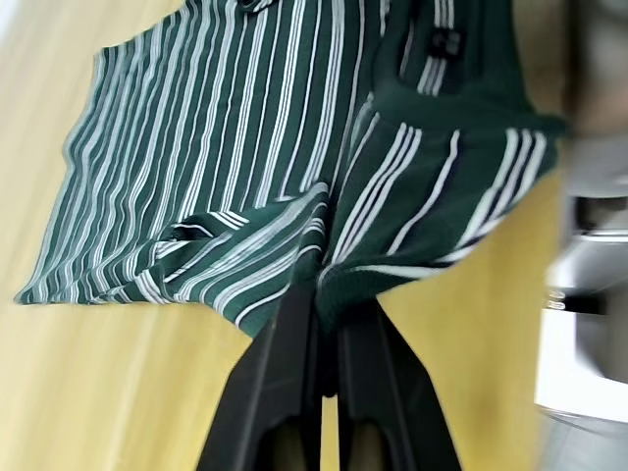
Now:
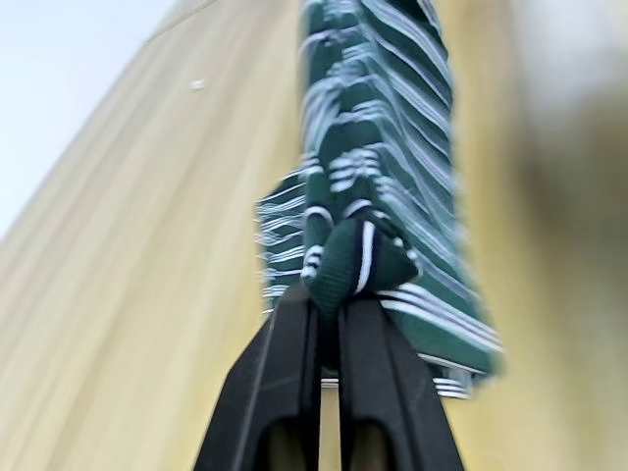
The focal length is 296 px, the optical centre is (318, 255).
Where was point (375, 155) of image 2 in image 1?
moved
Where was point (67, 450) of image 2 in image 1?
[2, 315]
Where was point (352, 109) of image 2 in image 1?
moved
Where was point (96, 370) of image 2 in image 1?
[19, 250]
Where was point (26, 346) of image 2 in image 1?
out of view
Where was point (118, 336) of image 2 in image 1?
[34, 219]
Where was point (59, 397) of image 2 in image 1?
out of view
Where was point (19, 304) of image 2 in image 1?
out of view
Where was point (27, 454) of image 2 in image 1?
out of view
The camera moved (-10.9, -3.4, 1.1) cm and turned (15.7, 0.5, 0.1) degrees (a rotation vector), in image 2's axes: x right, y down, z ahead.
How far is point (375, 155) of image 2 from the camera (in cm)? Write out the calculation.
Match in image 1: it moved, so can't triangulate
Estimated depth ~ 11.4 cm
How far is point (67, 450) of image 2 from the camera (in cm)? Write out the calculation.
Match in image 1: (2, 315)
Lens distortion: small
With the camera's turn undone = (2, 315) rotated by (-15.7, -0.5, -0.1) degrees = (-36, 409)
Shift in x = -36 - 67 = -103 px
Pixels from centre = -36 - 318 = -354 px
Depth = (focal length * move right - pixels from centre * move ahead) / shift = (296 * (-10.9) - (-354) * 1.1) / (-103) = (-3226.4 - (-389.4)) / (-103) = -2837 / (-103) = 27.5 cm
